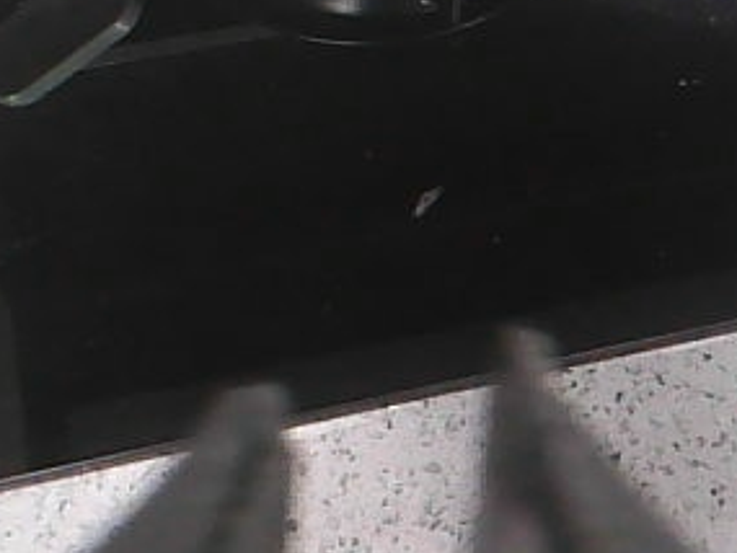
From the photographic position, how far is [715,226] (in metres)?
0.299

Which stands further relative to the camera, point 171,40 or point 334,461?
point 171,40

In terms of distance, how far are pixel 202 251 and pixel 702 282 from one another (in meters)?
0.116

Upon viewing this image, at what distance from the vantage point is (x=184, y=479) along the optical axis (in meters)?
0.105

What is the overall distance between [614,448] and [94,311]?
11.9 cm

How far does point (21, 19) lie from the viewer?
1.077 ft

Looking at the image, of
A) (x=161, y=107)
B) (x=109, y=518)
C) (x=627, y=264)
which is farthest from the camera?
(x=161, y=107)

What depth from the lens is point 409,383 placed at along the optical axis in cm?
28.1

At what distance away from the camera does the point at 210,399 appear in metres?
0.280

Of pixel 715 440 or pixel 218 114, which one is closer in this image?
pixel 715 440

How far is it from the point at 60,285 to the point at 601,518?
217mm

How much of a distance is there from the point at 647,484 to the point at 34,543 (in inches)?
5.06

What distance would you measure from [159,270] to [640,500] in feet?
0.677

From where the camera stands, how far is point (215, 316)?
28.9cm

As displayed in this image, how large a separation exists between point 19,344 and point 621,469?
13.5cm

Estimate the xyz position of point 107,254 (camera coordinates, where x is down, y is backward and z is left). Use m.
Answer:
(-0.005, -0.296, 0.060)

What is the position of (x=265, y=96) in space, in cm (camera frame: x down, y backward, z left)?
(-4.5, -31.7, 2.6)

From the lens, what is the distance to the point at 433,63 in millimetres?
321

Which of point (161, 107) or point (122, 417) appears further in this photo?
point (161, 107)

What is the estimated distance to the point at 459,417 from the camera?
0.280 metres

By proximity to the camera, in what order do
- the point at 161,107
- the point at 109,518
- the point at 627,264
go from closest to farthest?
the point at 109,518 → the point at 627,264 → the point at 161,107

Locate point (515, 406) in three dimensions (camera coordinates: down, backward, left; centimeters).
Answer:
(1.2, -11.9, -1.4)

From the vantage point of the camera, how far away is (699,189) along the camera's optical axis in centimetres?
30.3
